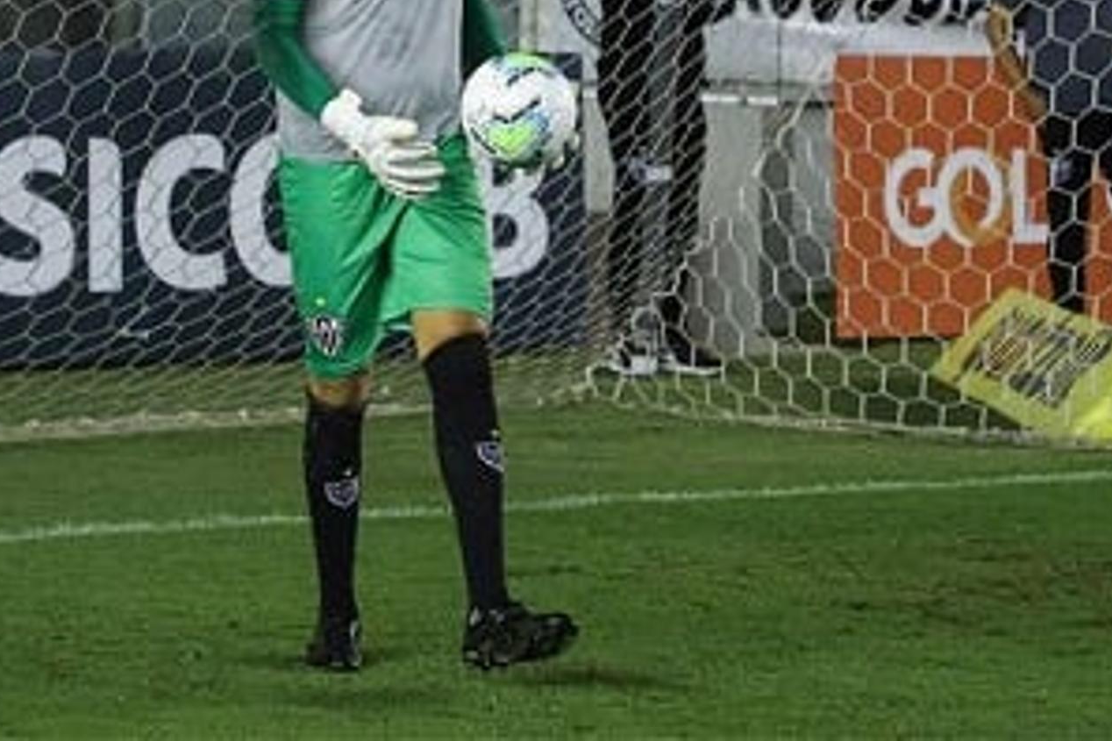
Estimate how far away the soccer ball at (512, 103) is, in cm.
742.6
